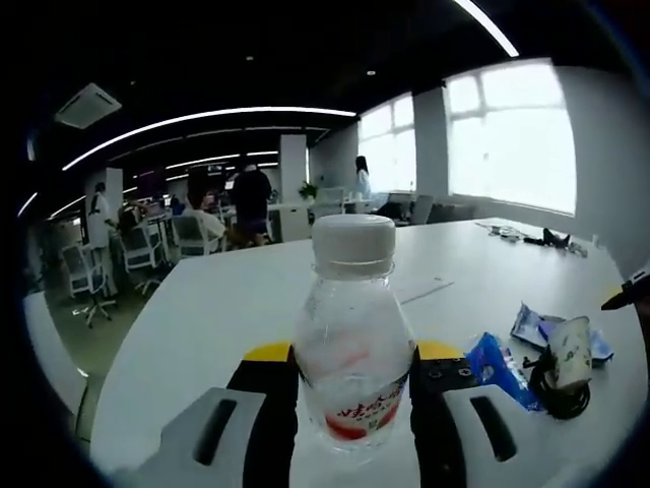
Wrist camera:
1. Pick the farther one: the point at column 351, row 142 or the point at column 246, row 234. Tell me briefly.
Probably the point at column 351, row 142.
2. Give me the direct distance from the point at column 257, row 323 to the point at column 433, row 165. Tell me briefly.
Close to 10.2 feet.
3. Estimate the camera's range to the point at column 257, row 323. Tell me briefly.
The depth is 1.1 feet.
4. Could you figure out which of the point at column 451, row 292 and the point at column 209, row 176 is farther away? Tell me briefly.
It would be the point at column 209, row 176.
